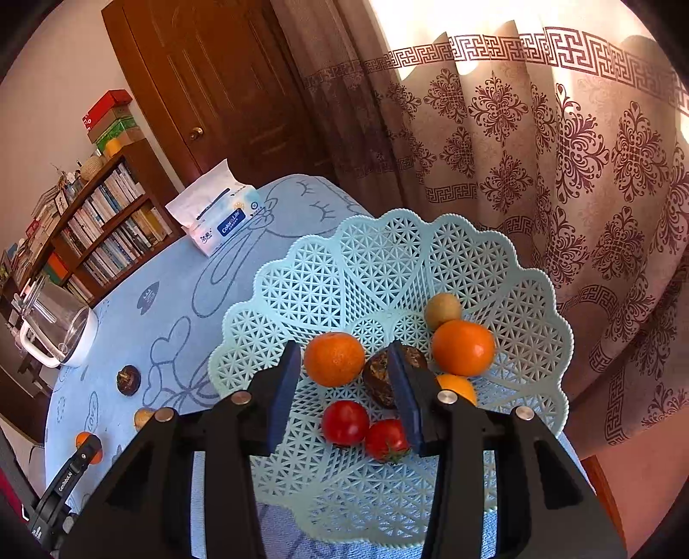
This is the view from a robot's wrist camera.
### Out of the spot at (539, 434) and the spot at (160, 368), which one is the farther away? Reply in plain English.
Looking at the spot at (539, 434) and the spot at (160, 368), the one further back is the spot at (160, 368).

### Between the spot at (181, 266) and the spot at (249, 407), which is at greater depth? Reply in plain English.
Ranking the spot at (181, 266) and the spot at (249, 407) by depth, the farther comes out as the spot at (181, 266).

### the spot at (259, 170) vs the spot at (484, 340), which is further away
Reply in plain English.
Of the spot at (259, 170) and the spot at (484, 340), the one sitting further away is the spot at (259, 170).

